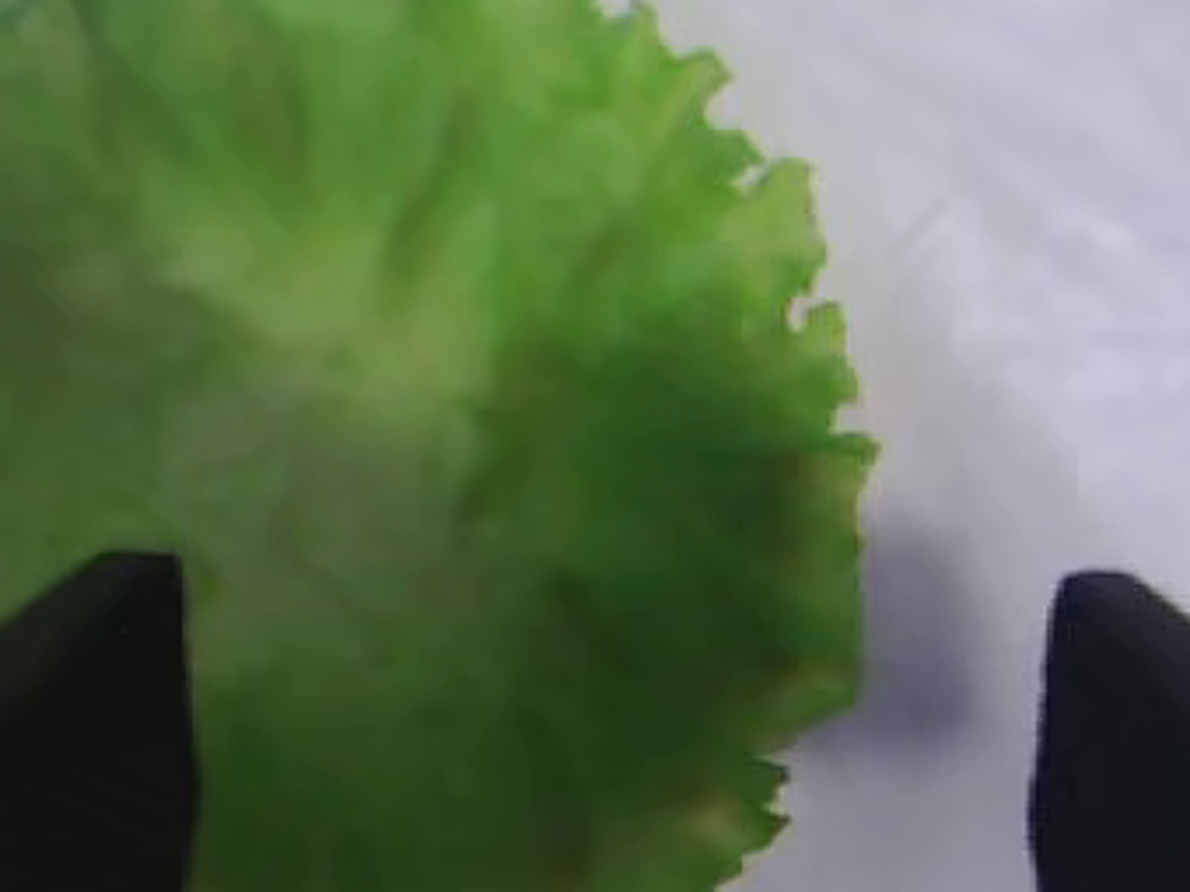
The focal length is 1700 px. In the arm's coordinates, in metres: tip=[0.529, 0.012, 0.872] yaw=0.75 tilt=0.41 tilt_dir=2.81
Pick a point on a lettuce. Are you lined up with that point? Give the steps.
Lettuce: at (281, 459)
Spot straight below the gripper: (711, 561)
Error right in the image ≈ -0.042 m
Error up in the image ≈ 0.008 m
Image right, in the arm's axes = (cos(yaw), sin(yaw)) = (cos(0.75), sin(0.75)) = (0.732, 0.682)
Image up, in the arm's axes = (-sin(yaw), cos(yaw)) = (-0.682, 0.732)
Move = error right × image right + error up × image up = -0.042 × (0.732, 0.682) + 0.008 × (-0.682, 0.732) = (-0.036, -0.023) m
Target = tip + move = (0.529, 0.012) + (-0.036, -0.023) = (0.493, -0.011) m
Length of the move = √((-0.036)² + (-0.023)²) = 0.043 m
Lined up (within 0.02 m)? 0.043 ≥ 0.02, so no
